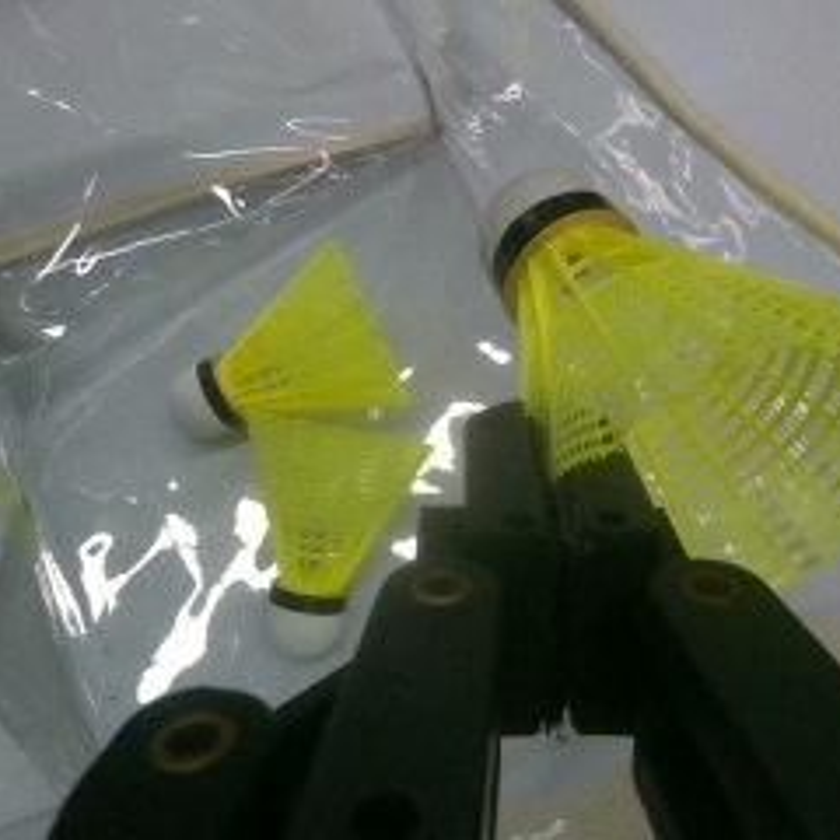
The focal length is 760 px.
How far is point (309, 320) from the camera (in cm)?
26.5
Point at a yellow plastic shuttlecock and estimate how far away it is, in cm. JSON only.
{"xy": [306, 365], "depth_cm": 26.6}
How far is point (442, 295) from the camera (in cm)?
31.6
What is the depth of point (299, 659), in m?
0.27
